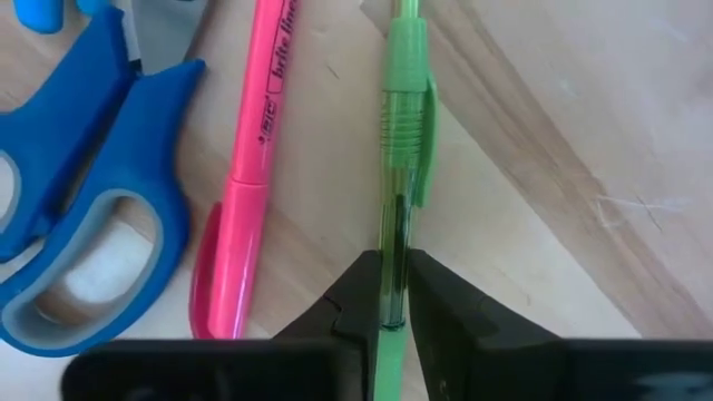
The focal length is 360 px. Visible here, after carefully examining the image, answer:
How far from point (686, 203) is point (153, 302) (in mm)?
164

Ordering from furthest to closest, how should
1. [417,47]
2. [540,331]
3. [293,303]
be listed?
[293,303]
[417,47]
[540,331]

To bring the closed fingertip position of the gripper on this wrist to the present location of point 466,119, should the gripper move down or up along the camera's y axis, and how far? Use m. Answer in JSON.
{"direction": "up", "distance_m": 0.041}

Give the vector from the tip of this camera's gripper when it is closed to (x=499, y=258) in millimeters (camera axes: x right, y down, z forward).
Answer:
(34, -1, 4)

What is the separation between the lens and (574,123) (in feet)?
0.327

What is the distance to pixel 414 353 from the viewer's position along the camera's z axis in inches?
4.87

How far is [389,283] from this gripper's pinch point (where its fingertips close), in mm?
6

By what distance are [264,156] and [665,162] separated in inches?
4.50

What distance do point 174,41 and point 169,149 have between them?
0.027m

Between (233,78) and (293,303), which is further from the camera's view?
(293,303)

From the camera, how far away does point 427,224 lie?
0.357 ft

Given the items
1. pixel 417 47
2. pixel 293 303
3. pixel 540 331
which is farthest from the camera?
pixel 293 303

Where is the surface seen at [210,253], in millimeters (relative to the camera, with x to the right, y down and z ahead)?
(-43, 15, 105)

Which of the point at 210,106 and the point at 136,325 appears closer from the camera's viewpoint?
the point at 210,106

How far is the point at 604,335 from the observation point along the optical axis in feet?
0.408

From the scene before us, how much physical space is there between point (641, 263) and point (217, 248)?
0.432ft

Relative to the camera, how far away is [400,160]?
3.85 inches

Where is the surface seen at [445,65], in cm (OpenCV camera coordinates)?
(2.3, -3.6, 9.4)

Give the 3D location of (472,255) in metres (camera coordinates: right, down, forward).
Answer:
(0.036, 0.016, 0.113)

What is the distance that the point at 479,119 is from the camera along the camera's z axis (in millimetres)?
99

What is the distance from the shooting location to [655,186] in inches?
4.20

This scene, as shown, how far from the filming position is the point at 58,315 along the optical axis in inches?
4.58

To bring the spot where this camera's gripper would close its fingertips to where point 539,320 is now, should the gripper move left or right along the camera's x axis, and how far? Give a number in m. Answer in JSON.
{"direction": "right", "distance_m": 0.051}

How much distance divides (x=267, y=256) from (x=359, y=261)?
0.104 ft

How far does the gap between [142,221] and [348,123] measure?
67 mm

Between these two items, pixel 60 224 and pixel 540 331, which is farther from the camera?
pixel 60 224

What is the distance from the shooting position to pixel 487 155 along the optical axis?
10.2cm
